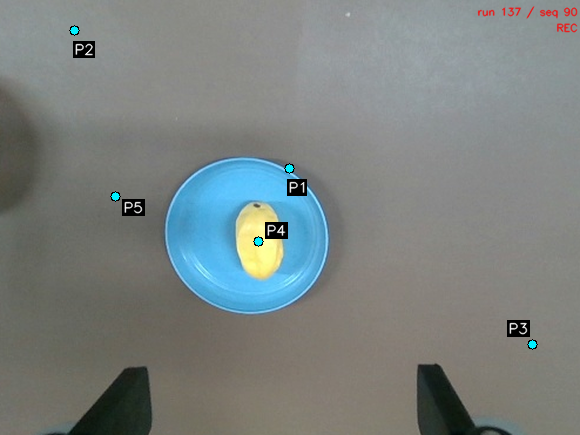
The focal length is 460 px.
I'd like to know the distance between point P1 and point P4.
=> Close to 101 mm.
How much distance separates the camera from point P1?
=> Looks like 545 mm.
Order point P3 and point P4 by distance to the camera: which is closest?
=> The nearer one is point P4.
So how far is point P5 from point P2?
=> It comes to 196 mm.
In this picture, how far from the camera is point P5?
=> Around 574 mm.
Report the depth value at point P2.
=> Looks like 526 mm.
